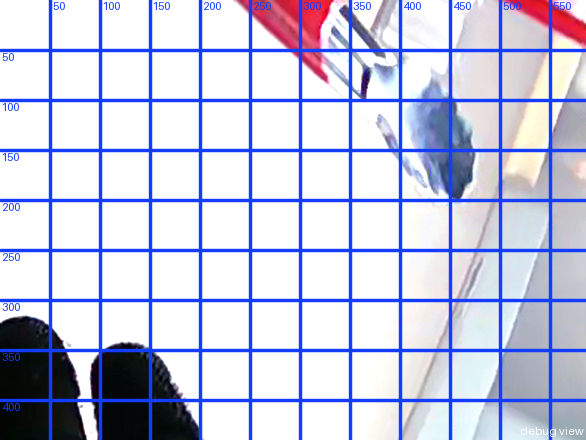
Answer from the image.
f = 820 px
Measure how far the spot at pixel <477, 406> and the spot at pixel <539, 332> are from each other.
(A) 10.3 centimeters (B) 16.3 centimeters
A
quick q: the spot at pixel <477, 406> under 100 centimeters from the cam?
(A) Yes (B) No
A
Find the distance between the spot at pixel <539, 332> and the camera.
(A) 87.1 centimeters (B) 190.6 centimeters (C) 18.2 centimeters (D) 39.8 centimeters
A
